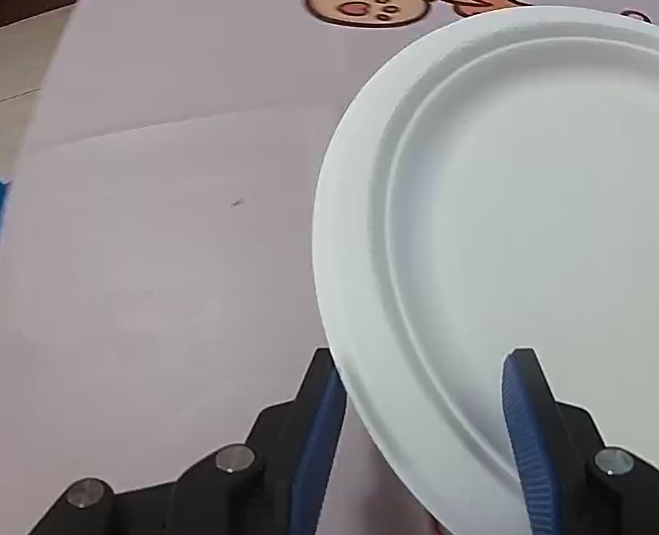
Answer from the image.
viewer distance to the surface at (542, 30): 17.7cm
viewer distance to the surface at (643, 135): 16.5cm
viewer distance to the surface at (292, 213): 18.3cm
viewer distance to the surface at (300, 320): 16.5cm
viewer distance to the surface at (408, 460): 11.6cm
